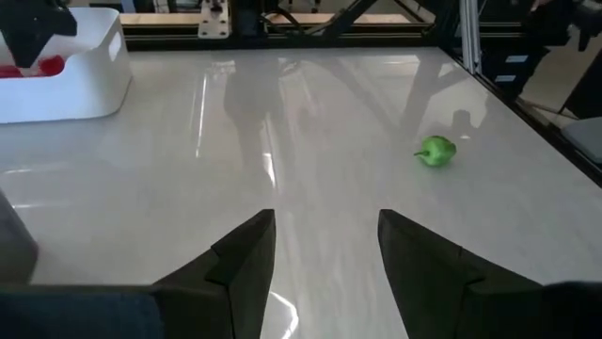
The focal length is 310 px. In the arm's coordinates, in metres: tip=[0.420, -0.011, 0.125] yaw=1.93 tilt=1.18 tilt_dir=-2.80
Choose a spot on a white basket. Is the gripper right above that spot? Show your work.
White basket: pixel (82, 93)
Spot straight below the gripper: below the picture
Gap right in the picture: about -0.247 m
Gap up in the picture: about 0.229 m
Picture right, in the arm's axes = (cos(yaw), sin(yaw)) = (cos(1.93), sin(1.93)) = (-0.352, 0.936)
Picture up, in the arm's axes = (-sin(yaw), cos(yaw)) = (-0.936, -0.352)
Move = gap right * picture right + gap up * picture up = -0.247 * (-0.352, 0.936) + 0.229 * (-0.936, -0.352) = (-0.127, -0.312) m
New position = tip + move = (0.420, -0.011) + (-0.127, -0.312) = (0.293, -0.323) m
Length of the move = sqrt((-0.127)^2 + (-0.312)^2) = 0.337 m
Lined up (within 0.02 m)? 0.337 >= 0.02, so no
